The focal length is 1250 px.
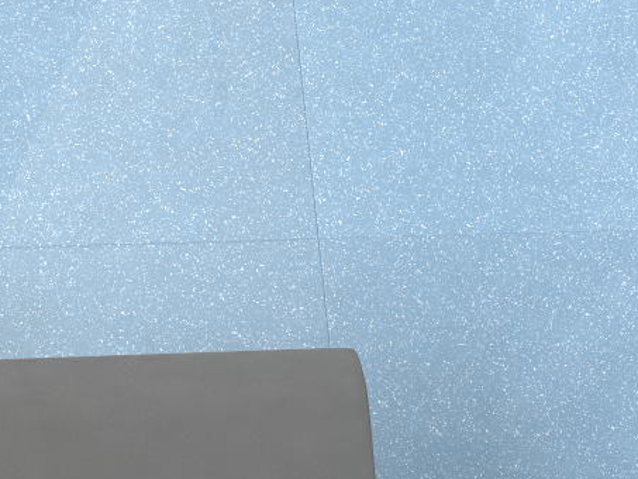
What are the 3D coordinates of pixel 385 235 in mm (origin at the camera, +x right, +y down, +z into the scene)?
(96, -5, 1872)

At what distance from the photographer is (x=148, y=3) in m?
1.97

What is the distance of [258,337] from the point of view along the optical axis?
5.82ft

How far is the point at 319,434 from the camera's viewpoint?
1.31 m

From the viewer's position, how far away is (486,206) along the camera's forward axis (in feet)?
6.30

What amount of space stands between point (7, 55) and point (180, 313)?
495 millimetres

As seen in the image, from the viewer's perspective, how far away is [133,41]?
194 centimetres

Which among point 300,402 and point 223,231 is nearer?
point 300,402

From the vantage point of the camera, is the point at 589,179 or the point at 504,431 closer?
the point at 504,431

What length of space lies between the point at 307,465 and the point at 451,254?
65 cm

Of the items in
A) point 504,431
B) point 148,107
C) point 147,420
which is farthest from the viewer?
point 148,107

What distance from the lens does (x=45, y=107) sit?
6.13 ft

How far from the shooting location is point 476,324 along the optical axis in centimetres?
184

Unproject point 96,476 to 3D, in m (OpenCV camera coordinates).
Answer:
(-0.23, 0.24, 1.25)

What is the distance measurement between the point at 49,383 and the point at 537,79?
1.04 meters

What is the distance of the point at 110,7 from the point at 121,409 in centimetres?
87

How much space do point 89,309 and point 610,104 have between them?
2.89ft

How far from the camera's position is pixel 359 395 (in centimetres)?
133

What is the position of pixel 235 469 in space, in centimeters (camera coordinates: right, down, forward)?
(-9, 24, 128)

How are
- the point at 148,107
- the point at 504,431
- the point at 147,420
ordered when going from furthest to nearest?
1. the point at 148,107
2. the point at 504,431
3. the point at 147,420

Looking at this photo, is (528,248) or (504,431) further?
(528,248)

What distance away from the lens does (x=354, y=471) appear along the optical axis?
1.30m

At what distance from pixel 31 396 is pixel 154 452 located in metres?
0.14
